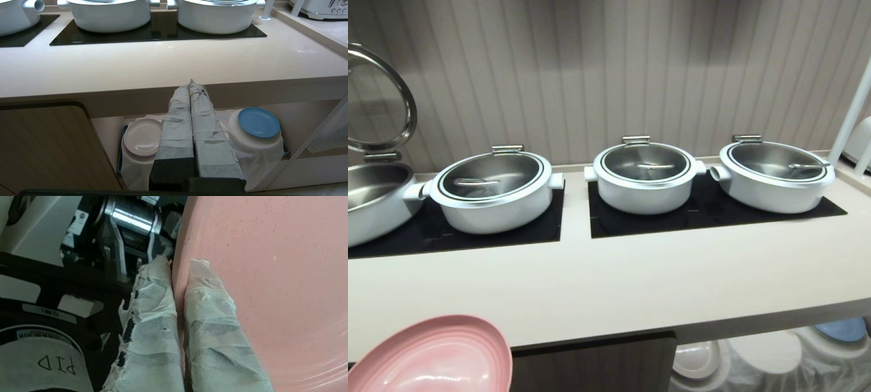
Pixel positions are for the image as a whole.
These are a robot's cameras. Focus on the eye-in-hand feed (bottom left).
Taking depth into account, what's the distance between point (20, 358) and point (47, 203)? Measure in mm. Around 729 millimeters.
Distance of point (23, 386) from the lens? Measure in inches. Around 8.5 inches.
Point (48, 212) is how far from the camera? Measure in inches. Around 35.5 inches.
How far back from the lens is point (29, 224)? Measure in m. Around 0.908 meters.
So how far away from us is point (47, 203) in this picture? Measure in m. Around 0.894 meters.
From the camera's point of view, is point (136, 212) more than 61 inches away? No.
